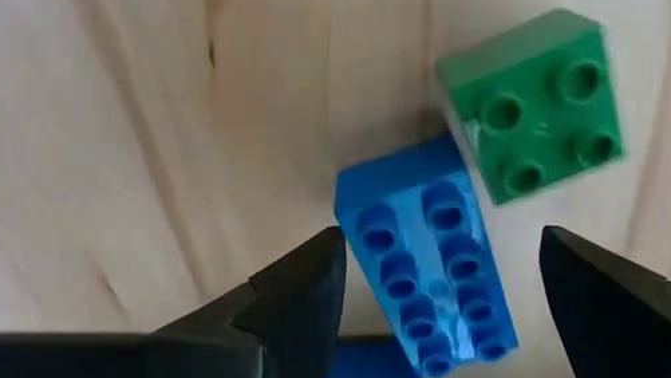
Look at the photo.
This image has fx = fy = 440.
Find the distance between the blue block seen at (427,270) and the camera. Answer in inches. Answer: 4.2 in
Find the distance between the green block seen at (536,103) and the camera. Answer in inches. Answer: 3.4 in
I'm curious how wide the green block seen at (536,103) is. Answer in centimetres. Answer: 3.0 cm
